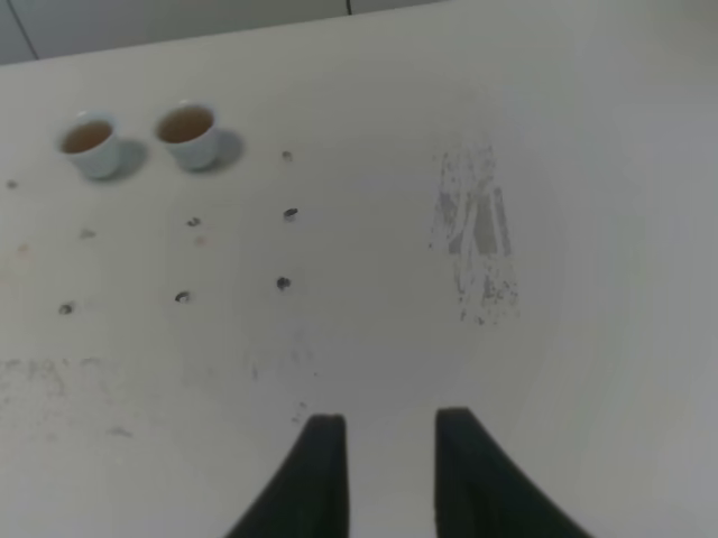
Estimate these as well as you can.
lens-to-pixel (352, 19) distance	70 cm
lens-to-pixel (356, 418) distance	41 cm
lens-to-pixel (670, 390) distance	40 cm
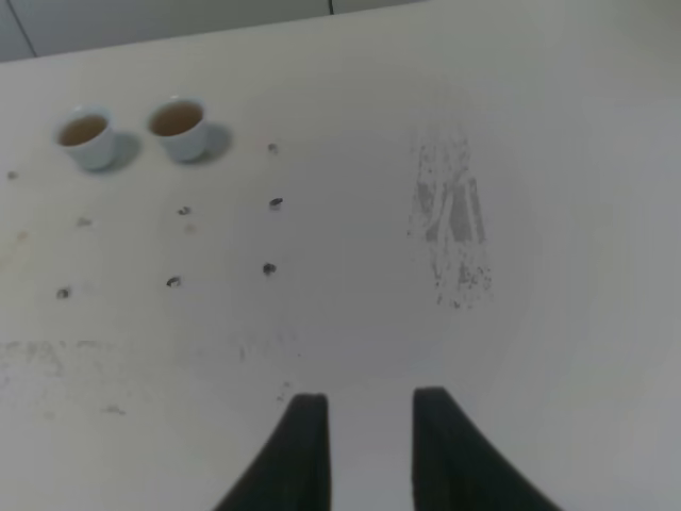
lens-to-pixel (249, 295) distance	47 cm
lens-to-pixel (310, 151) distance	57 cm
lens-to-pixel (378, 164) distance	54 cm
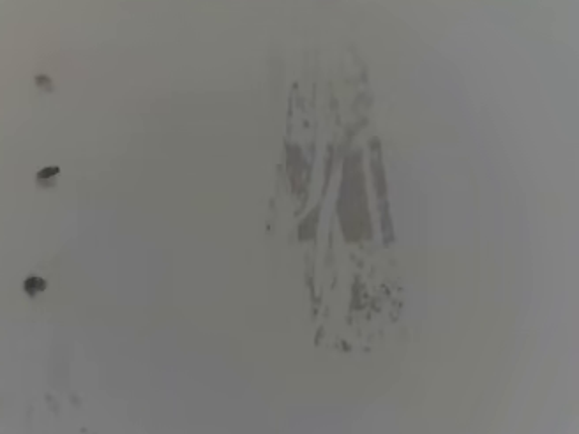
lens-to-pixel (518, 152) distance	52 cm
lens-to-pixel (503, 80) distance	55 cm
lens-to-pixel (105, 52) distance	58 cm
